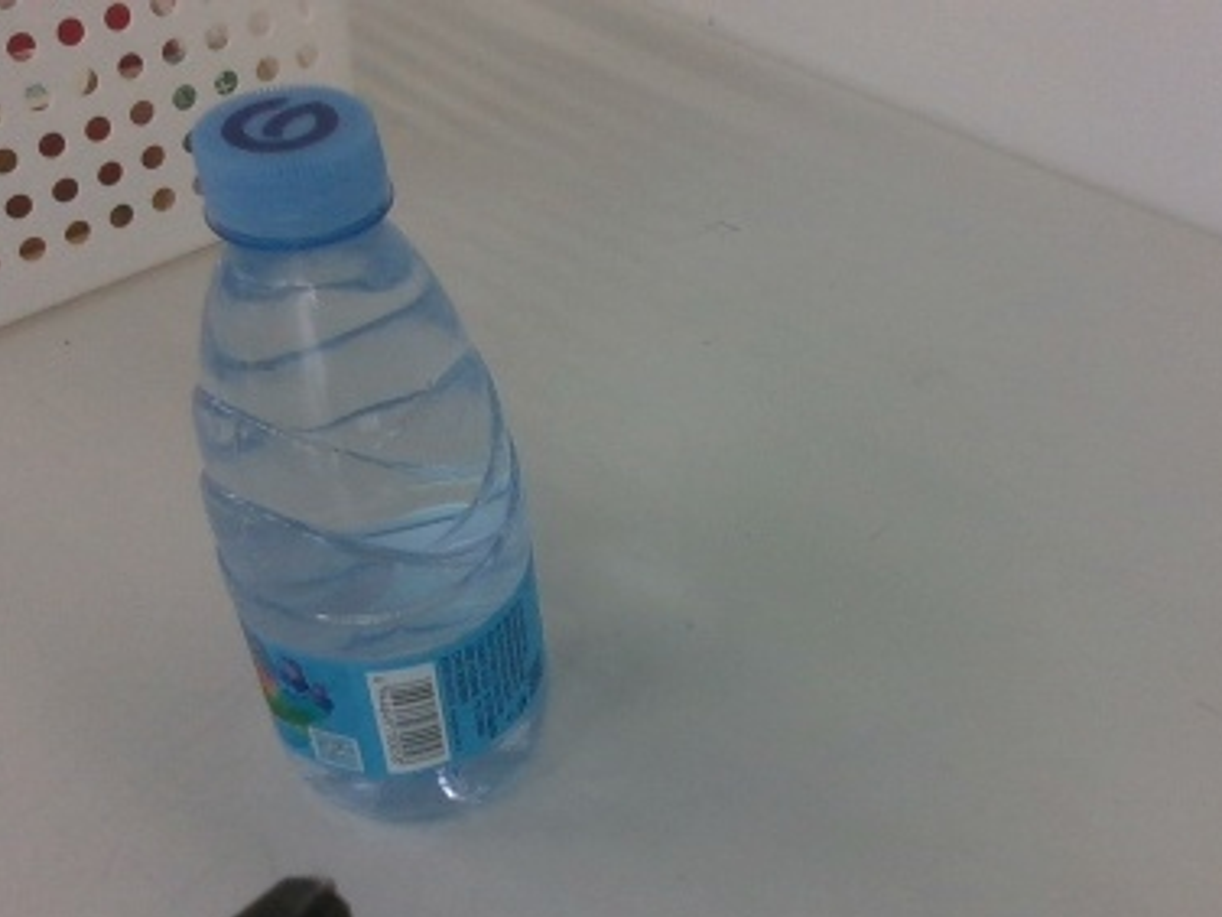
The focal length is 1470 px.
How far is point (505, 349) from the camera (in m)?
0.501
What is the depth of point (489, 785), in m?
0.353
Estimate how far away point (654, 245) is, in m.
0.553
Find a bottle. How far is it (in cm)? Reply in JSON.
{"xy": [372, 489], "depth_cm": 28.2}
